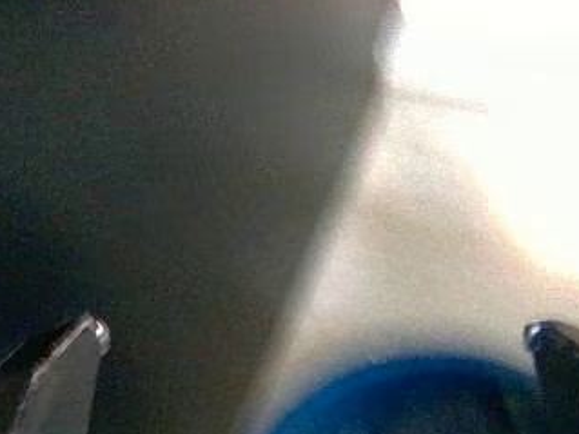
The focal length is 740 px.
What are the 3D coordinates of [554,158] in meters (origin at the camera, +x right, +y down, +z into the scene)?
(0.308, -0.068, 0.878)

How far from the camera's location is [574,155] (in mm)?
879

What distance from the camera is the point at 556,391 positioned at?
4.21 inches

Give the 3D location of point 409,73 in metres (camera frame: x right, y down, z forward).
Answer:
(0.154, -0.186, 0.970)

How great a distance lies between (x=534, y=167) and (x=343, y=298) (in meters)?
0.276

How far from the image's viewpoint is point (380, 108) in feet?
3.115

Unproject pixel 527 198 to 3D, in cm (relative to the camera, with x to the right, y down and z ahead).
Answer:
(26.8, -2.1, 85.2)

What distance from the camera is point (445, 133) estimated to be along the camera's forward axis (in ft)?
2.978

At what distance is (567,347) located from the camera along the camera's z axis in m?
0.103

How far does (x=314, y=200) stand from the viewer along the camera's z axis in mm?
802

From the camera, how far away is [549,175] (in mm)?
868

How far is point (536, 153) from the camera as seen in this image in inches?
34.82

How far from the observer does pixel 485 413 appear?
1.808 feet

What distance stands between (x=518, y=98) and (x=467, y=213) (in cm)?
18.2
